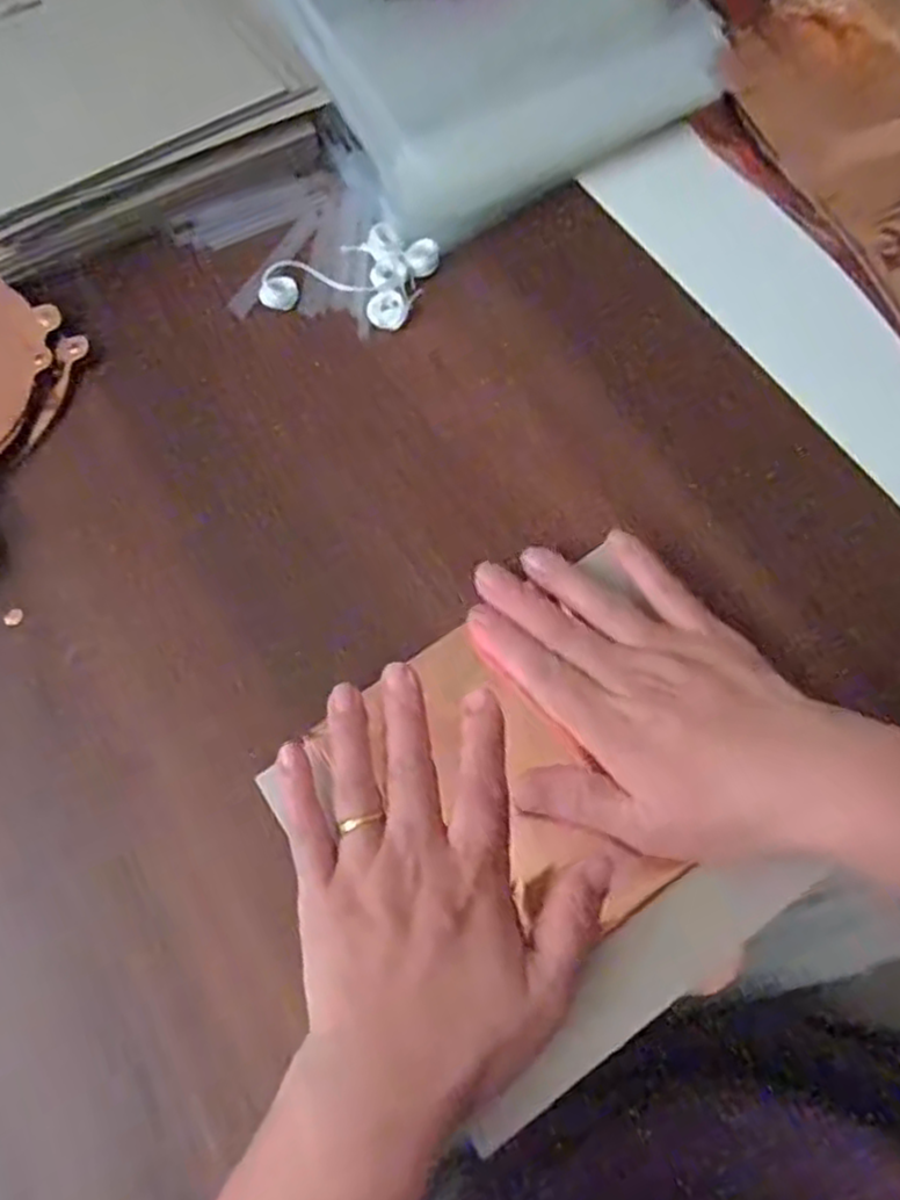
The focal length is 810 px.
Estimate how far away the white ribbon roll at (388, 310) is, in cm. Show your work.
Endpoints: (365, 309), (410, 309)
True size ≈ 2.4 cm
Apparent size = 410 - 365 = 45 px
Distance from the camera = focal length · true size / apparent size = 810 · 2.4 / 45 = 43.2 cm
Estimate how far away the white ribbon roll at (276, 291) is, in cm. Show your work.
Endpoints: (257, 293), (300, 293)
True size ≈ 2.3 cm
Apparent size = 300 - 257 = 43 px
Distance from the camera = focal length · true size / apparent size = 810 · 2.3 / 43 = 43.3 cm
